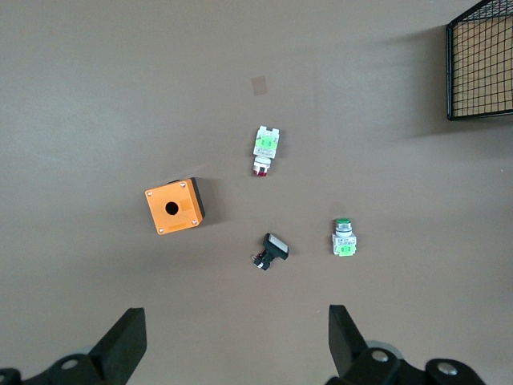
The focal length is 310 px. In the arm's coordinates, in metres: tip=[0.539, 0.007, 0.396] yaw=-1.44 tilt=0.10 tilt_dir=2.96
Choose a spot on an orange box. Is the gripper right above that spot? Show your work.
Orange box: pixel (175, 206)
Where the gripper would land: (259, 190)
Offset right in the image: about -0.141 m
Offset up in the image: about -0.017 m
Image right, in the arm's axes = (cos(yaw), sin(yaw)) = (cos(-1.44), sin(-1.44)) = (0.130, -0.991)
Image up, in the arm's axes = (-sin(yaw), cos(yaw)) = (0.991, 0.130)
Move = offset right * image right + offset up * image up = -0.141 * (0.130, -0.991) + (-0.017) * (0.991, 0.130) = (-0.035, 0.138) m
New position = tip + move = (0.539, 0.007) + (-0.035, 0.138) = (0.504, 0.145) m
Length of the move = sqrt((-0.035)^2 + 0.138^2) = 0.142 m
Lined up (within 0.02 m)? 0.142 >= 0.02, so no
